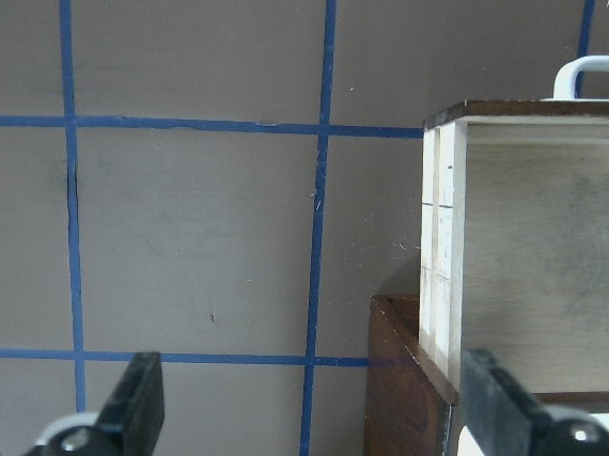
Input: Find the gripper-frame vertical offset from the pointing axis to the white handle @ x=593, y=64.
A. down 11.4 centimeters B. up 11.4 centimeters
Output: B
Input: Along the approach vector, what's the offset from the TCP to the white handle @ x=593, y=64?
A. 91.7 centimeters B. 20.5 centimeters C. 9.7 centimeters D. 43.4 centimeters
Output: B
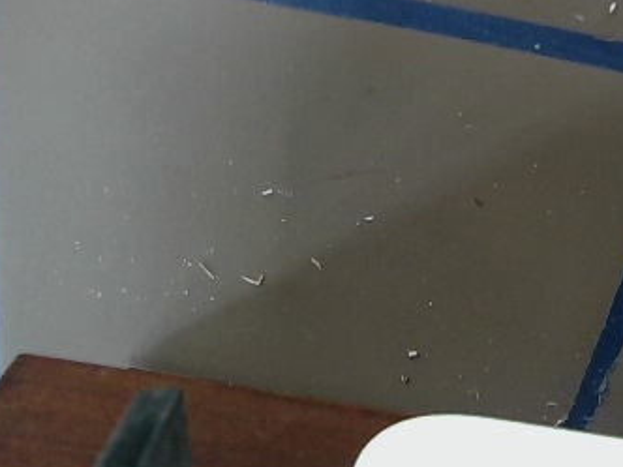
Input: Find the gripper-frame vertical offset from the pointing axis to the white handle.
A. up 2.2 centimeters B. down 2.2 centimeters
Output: B
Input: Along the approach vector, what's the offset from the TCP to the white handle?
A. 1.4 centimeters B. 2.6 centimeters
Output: A
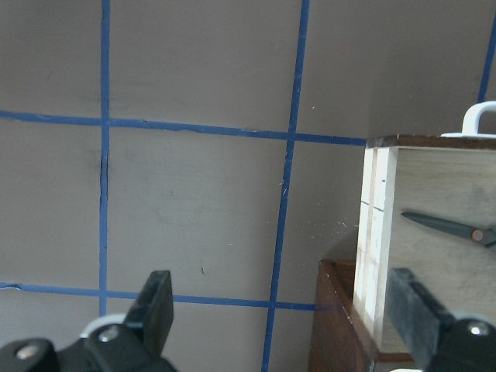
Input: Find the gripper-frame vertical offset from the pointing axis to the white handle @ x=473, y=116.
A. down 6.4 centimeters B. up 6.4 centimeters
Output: B
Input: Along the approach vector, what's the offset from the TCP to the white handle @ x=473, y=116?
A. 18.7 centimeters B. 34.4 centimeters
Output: A
